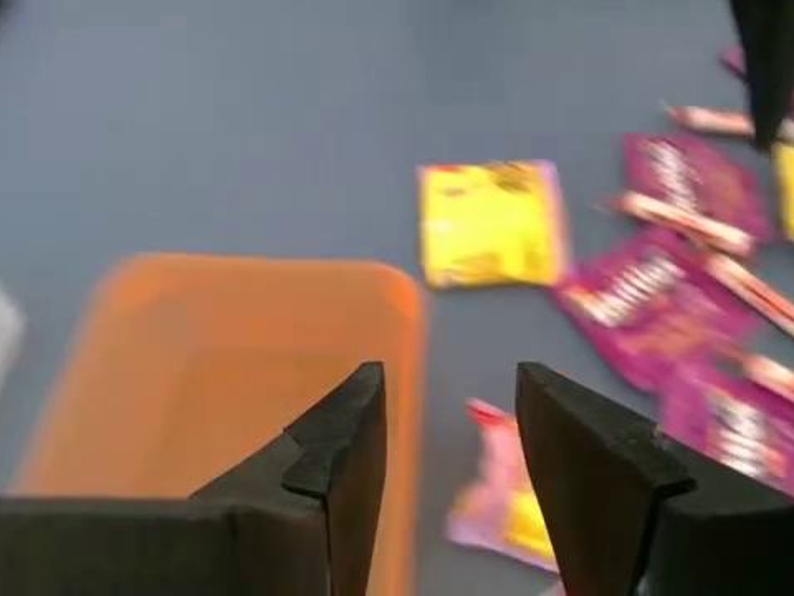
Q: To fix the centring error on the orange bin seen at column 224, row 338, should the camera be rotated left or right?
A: left
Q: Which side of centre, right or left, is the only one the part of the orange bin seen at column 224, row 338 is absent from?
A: right
